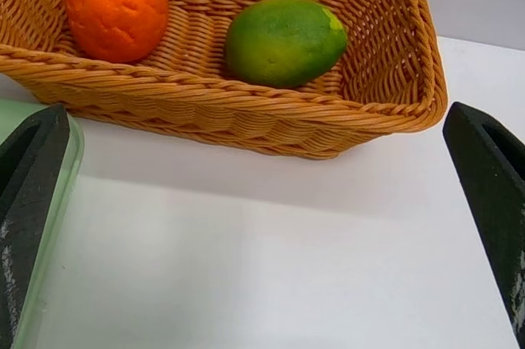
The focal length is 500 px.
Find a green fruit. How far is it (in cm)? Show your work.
Location: (283, 40)
Edges: (226, 42), (346, 42)
Size in pixels = 346 − 226 = 120 px
Real size ≈ 8.3 cm
Distance = focal length × real size / size in pixels = 500 × 8.3 / 120 = 34.6 cm
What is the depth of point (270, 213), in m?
0.336
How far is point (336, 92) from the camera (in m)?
0.391
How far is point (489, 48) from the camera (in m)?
0.479
